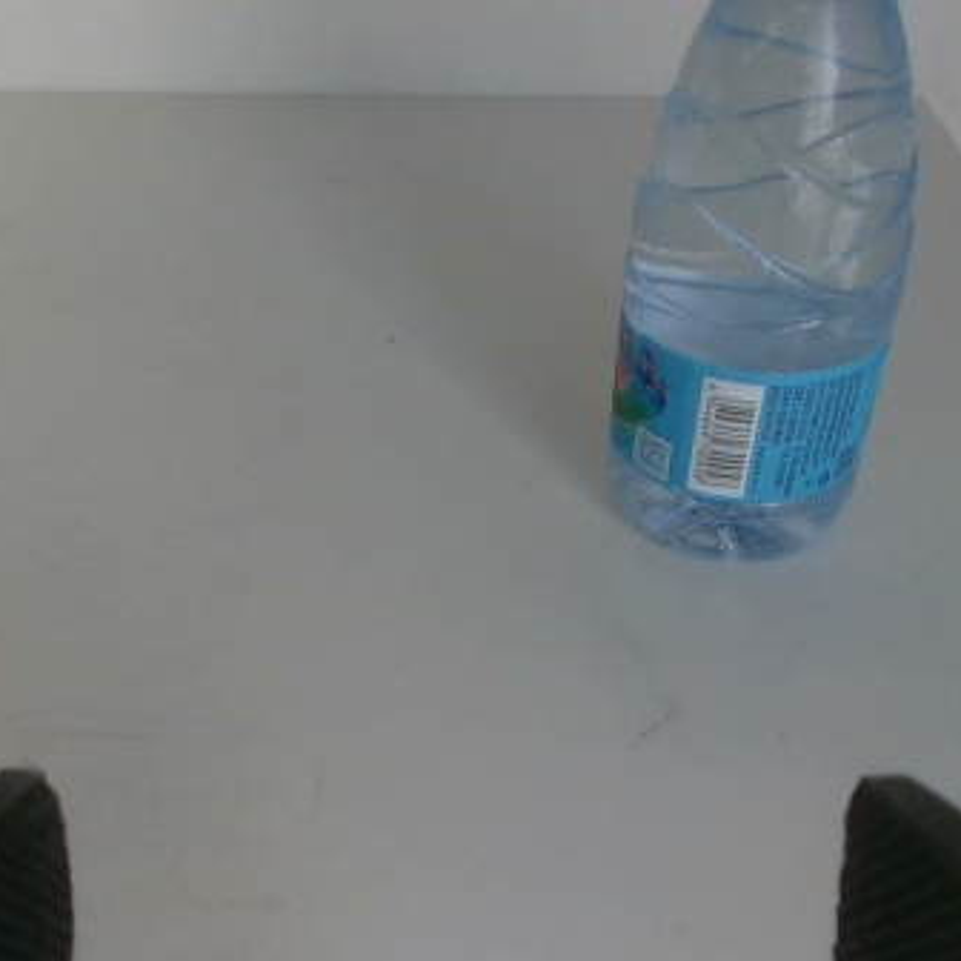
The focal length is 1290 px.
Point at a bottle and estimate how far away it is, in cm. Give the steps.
Pixel: (773, 224)
Endpoints: (627, 255), (899, 292)
Apparent size = √((899 − 627)² + (292 − 255)²) = 275 px
Actual size ≈ 6.3 cm
Distance from the camera = focal length × actual size / apparent size = 1290 × 6.3 / 275 = 29.6 cm
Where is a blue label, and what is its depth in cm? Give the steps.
Pixel: (747, 439)
Endpoints: (612, 407), (865, 429)
Apparent size = √((865 − 612)² + (429 − 407)²) = 254 px
Actual size ≈ 6.2 cm
Distance from the camera = focal length × actual size / apparent size = 1290 × 6.2 / 254 = 31.5 cm
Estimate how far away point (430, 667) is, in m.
0.318
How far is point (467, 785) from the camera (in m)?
0.290
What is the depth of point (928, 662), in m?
0.319
